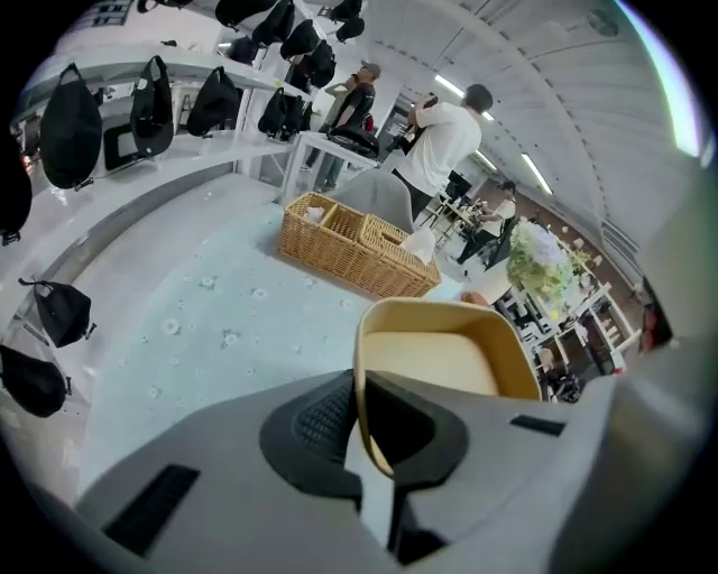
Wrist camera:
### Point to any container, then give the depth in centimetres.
column 448, row 358, 14.8 cm

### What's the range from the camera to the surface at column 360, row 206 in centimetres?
about 79.2 cm

